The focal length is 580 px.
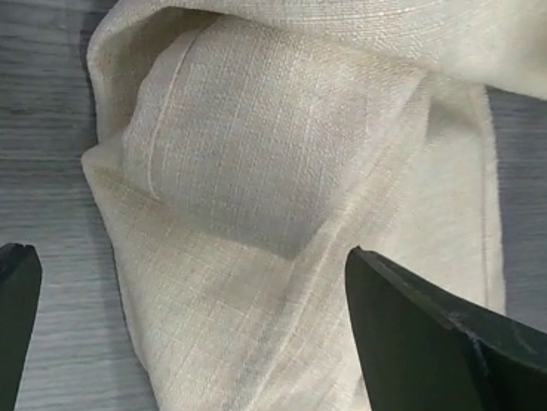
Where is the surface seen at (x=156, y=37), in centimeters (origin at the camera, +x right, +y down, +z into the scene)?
(-3.3, -4.8, 16.3)

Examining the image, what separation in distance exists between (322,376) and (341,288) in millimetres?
30

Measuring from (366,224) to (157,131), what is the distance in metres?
0.087

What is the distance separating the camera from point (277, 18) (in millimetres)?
144

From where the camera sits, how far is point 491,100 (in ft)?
0.815

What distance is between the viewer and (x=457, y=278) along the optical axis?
0.269 metres

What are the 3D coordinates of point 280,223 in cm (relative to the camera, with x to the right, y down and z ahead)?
(0.2, 0.5, 15.3)

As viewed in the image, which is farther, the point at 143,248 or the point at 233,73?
the point at 143,248

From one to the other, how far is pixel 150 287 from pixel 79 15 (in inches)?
3.35

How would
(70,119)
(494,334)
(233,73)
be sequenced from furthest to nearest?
(70,119)
(233,73)
(494,334)

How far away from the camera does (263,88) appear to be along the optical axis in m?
0.153

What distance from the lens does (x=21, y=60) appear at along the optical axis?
0.530ft

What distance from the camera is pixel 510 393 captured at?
0.259 feet

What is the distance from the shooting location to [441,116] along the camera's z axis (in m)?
0.238

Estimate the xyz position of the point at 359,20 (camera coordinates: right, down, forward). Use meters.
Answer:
(0.021, -0.047, 0.150)

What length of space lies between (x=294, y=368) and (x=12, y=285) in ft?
0.340

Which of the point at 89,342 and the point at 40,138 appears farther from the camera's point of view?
the point at 89,342

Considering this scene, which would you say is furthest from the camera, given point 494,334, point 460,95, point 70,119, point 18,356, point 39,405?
point 460,95

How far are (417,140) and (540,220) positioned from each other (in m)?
0.106

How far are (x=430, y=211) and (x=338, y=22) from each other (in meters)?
0.122

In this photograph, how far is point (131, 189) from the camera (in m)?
0.175

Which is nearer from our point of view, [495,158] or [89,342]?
[89,342]

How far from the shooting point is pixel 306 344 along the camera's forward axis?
19.6cm
